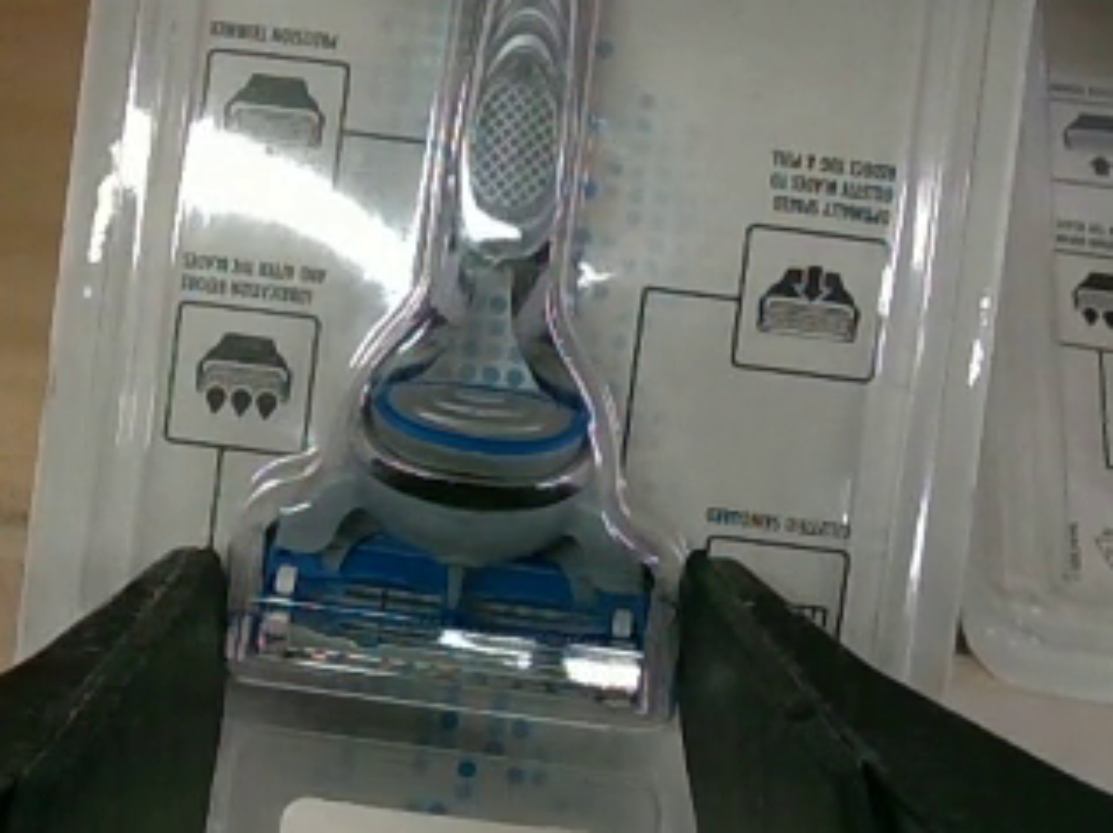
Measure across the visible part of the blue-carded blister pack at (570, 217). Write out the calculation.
Real size ~ 10.0 cm
Edge pixels: (77, 158), (995, 269)
Apparent size = sqrt((995 - 77)**2 + (269 - 158)**2) = 925 px
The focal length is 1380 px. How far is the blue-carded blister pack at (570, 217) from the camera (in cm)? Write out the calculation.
Depth = focal length * real size / apparent size = 1380 * 10.0 / 925 = 14.9 cm
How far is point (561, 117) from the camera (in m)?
0.138
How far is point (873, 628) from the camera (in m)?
0.152
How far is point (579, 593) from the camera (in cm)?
14.1
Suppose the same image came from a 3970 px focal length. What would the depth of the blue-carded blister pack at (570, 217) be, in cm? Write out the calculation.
Depth = focal length * real size / apparent size = 3970 * 10.0 / 925 = 42.9 cm
